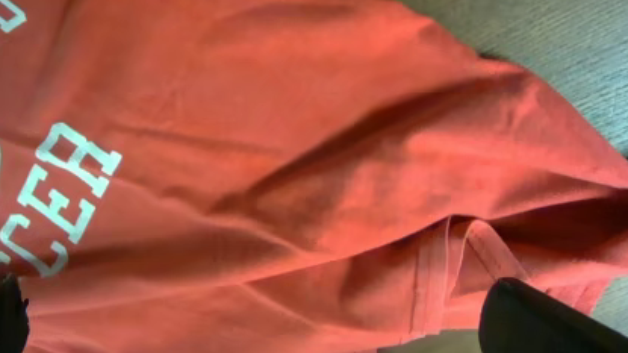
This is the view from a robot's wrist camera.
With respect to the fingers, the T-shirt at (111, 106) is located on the left.
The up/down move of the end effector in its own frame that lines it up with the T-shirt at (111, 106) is 2 inches down.
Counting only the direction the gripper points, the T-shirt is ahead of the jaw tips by 8 inches.
